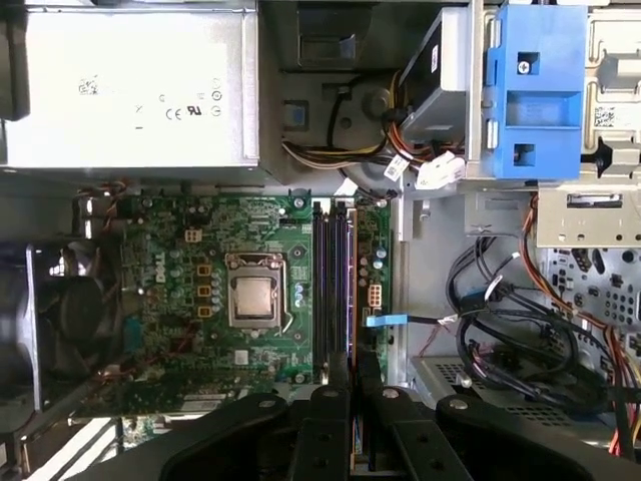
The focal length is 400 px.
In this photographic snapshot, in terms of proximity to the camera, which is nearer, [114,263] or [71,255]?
[71,255]

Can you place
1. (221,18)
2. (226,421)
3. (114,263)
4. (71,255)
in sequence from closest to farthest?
(226,421) < (221,18) < (71,255) < (114,263)

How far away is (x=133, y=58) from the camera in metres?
0.197

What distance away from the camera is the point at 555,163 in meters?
0.191

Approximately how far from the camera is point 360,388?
0.431 ft

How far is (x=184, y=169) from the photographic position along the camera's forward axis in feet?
0.727

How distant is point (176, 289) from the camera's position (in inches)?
13.85

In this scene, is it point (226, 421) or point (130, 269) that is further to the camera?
point (130, 269)

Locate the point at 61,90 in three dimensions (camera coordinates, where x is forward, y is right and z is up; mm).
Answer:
(198, -131, 78)

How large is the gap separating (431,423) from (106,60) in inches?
8.54

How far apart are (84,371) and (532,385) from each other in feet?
1.010

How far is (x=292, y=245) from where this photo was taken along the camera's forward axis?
0.349m

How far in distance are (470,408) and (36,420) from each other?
0.270 m

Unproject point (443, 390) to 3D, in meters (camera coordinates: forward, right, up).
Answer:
(0.301, 0.093, -0.111)

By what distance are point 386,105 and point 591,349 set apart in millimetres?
261

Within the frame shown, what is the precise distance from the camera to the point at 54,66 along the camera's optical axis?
0.646 ft

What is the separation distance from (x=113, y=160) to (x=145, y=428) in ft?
0.894

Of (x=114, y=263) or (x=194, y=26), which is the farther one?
(x=114, y=263)

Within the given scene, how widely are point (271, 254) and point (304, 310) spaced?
5.8cm

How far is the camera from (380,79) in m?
0.345

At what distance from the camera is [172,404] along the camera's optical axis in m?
0.298

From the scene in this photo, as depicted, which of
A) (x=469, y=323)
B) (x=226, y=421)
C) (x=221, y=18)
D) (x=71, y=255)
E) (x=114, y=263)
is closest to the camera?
(x=226, y=421)

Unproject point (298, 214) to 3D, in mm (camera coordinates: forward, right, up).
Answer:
(347, -19, 26)
